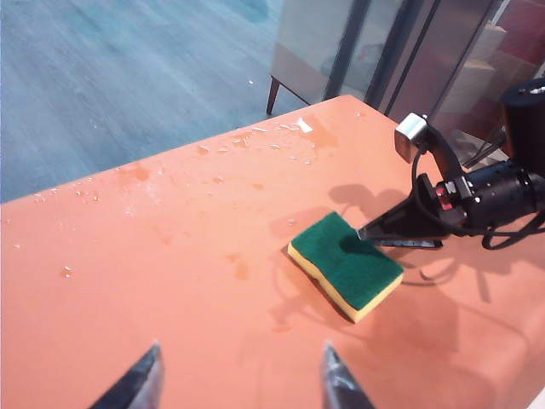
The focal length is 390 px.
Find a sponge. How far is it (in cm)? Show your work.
Pixel: (346, 265)
Endpoints: (311, 225), (382, 299)
Size in the image = sqrt((382 - 311)**2 + (299 - 225)**2) = 103 px
Physical size ~ 10.5 cm
Distance from the camera = focal length * physical size / size in the image = 390 * 10.5 / 103 = 39.8 cm
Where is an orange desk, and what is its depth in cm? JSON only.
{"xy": [170, 281], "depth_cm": 37.6}
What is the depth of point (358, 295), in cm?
37.4
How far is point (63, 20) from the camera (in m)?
2.160
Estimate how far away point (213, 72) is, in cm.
210.4
